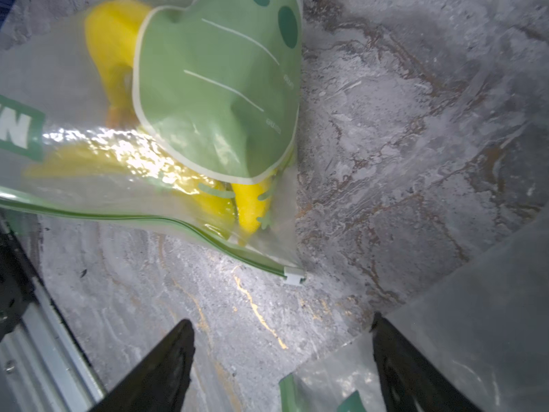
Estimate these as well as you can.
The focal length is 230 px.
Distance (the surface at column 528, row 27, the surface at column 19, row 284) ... 50.5 cm
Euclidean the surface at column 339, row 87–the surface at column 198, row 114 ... 12.5 cm
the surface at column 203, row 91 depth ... 10.6 cm
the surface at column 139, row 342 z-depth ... 21.6 cm
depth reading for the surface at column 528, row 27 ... 14.5 cm
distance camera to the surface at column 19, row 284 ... 26.8 cm
